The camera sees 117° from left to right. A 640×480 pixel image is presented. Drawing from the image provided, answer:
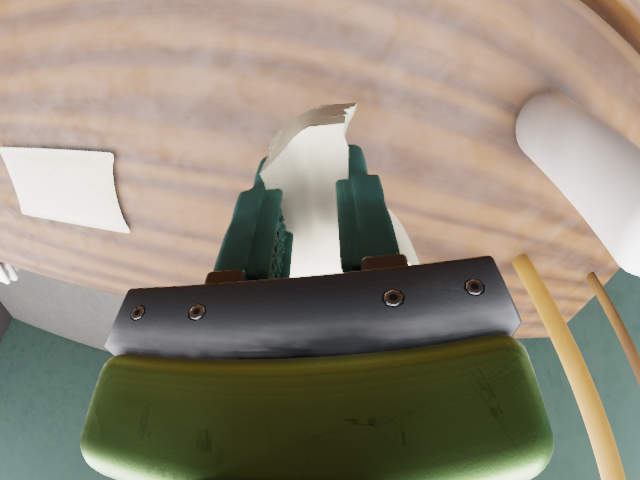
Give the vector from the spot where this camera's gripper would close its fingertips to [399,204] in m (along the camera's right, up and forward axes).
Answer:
(0.091, 0.008, 0.190)

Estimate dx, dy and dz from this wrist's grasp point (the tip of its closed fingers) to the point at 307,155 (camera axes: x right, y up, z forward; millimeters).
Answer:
(-2, 1, -33)

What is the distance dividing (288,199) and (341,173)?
0.96 inches

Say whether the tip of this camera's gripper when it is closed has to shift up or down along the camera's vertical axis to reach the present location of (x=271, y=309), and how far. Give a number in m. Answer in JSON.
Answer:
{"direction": "down", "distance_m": 0.046}

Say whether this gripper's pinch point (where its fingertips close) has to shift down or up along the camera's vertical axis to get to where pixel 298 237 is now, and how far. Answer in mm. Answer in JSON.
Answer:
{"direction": "down", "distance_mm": 31}

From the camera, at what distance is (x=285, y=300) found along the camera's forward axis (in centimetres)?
6.6

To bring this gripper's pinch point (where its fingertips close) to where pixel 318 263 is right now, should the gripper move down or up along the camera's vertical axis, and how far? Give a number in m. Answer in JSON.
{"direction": "down", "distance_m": 0.043}

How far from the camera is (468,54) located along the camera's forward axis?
225mm

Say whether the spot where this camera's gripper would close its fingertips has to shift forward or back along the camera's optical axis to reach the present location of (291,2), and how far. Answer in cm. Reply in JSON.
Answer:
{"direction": "forward", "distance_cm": 5.2}

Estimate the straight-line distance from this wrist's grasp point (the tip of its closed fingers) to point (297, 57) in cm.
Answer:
15.1

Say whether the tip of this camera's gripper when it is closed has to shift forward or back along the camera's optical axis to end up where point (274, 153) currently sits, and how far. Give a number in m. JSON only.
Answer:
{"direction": "back", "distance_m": 0.031}

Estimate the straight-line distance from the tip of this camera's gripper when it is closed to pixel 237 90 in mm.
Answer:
163

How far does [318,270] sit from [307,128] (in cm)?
7.3

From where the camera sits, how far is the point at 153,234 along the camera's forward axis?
1.219 feet

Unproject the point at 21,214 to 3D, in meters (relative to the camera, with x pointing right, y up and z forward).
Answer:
(-0.480, 0.041, 0.342)

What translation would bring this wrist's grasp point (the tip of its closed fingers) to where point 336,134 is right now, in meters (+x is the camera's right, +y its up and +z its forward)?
(0.009, 0.006, -0.044)

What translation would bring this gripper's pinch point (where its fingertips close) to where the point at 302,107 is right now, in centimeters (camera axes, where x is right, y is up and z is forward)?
(-1.3, 8.8, 11.7)

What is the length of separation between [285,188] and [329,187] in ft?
0.057

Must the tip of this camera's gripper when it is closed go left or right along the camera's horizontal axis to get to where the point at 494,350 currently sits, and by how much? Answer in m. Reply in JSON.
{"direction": "right", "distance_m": 0.034}

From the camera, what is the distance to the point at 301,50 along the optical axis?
232 mm
